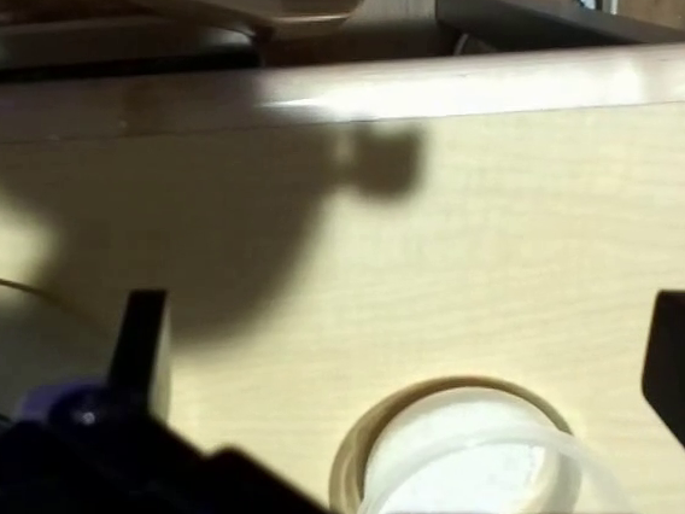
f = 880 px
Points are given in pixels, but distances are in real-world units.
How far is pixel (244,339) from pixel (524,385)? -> 6.4 inches.
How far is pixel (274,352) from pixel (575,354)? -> 6.7 inches.
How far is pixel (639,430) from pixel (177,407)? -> 10.6 inches.
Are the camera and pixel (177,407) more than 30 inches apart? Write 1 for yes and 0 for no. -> 0
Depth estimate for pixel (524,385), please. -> 20.6 inches.
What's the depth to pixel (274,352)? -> 19.5 inches.
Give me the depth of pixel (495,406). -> 20.3 inches.
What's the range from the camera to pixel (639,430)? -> 21.4 inches.
